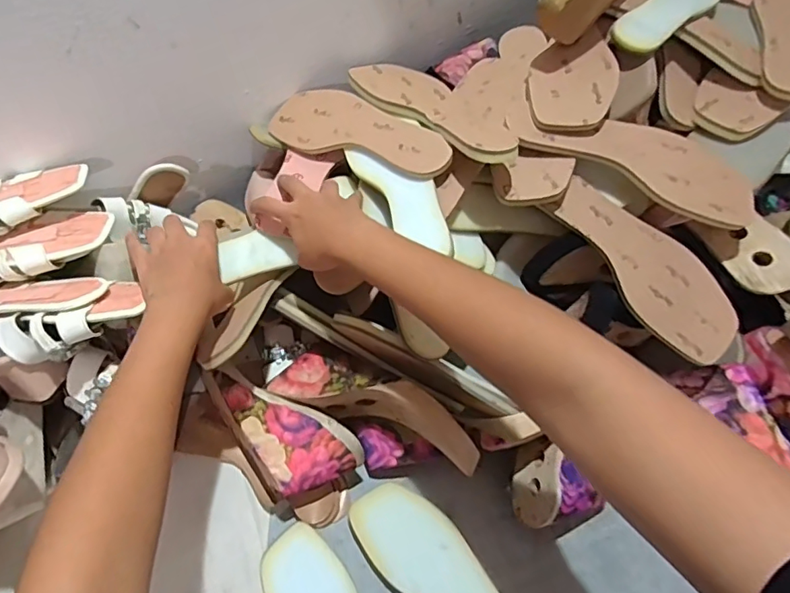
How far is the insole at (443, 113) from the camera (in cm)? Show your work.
Edge pixels: (355, 67), (517, 155)
Actual size ≈ 19.7 cm
Size in the image = √((517 − 355)² + (155 − 67)²) = 184 px
Focal length ≈ 520 px
Distance = focal length × actual size / size in the image = 520 × 19.7 / 184 = 55.7 cm
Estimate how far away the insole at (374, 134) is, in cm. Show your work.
Edge pixels: (274, 113), (452, 150)
Actual size ≈ 20.1 cm
Size in the image = √((452 − 274)² + (150 − 113)²) = 182 px
Distance = focal length × actual size / size in the image = 520 × 20.1 / 182 = 57.4 cm
